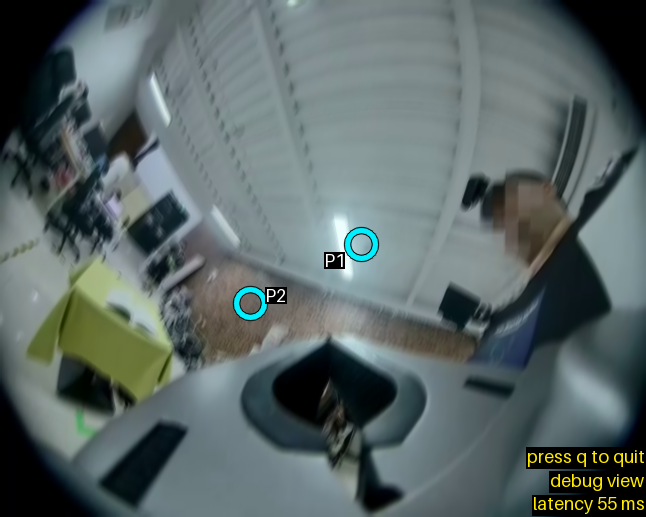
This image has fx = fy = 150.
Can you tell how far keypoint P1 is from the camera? From the lens, keypoint P1 is about 8 ft away.
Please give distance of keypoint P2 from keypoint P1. The distance of keypoint P2 from keypoint P1 is about 9 ft.
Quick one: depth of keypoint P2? The depth of keypoint P2 is 11 ft.
